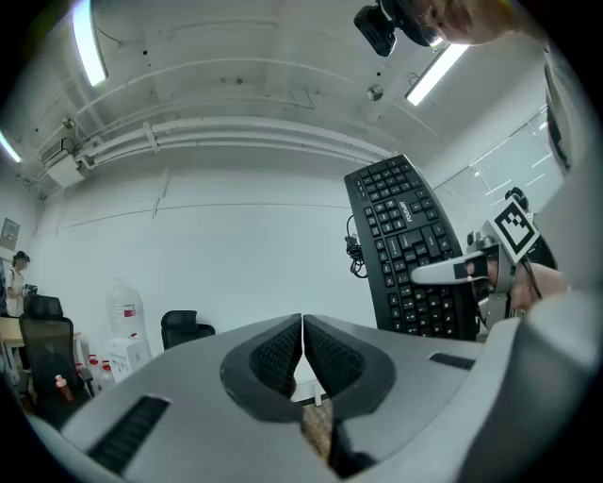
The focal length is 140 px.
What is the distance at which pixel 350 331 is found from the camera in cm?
7.0

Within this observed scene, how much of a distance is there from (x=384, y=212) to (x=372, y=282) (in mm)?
120

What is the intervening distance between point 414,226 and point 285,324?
0.754 ft

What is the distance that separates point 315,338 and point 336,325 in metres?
0.019

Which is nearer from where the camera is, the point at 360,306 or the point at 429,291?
the point at 429,291

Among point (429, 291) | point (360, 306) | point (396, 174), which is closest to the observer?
point (429, 291)

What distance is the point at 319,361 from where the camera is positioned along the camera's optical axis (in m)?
0.078

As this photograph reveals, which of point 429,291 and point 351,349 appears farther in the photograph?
point 429,291

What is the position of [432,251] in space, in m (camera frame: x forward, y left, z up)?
(0.166, -0.194, -0.014)

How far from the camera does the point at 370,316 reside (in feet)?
2.068

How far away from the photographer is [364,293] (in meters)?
0.634

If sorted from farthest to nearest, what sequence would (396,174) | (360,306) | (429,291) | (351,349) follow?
(360,306) > (396,174) > (429,291) > (351,349)

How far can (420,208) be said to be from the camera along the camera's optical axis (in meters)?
0.191

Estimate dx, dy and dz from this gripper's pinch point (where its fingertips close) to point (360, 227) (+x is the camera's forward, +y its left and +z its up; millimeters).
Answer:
(135, -98, 79)

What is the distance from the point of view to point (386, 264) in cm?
19.9

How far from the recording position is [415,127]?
669 millimetres

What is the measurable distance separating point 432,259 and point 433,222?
0.203ft

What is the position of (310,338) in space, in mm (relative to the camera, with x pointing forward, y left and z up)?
(90, -6, -69)

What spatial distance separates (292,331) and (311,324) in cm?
1.4

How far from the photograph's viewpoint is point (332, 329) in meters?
0.075

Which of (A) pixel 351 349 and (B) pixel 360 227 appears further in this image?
(B) pixel 360 227

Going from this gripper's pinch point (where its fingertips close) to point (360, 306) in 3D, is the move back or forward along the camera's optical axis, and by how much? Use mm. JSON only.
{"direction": "forward", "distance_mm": 509}

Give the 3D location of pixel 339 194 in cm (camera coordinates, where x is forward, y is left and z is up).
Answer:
(66.2, -18.5, 23.0)

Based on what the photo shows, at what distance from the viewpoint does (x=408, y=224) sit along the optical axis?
196 mm

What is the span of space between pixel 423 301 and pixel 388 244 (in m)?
0.101

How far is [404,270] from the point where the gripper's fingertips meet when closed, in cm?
16.1
